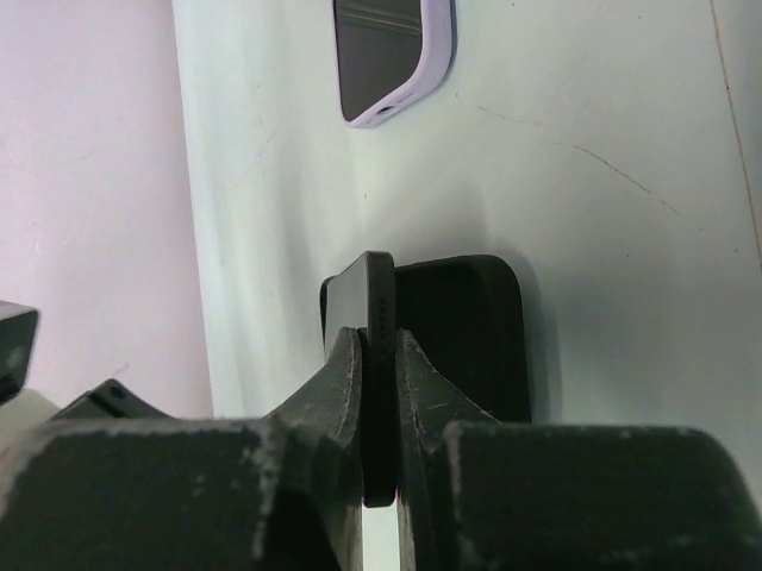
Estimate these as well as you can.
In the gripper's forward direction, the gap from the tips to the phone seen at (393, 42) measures 0.099 m.
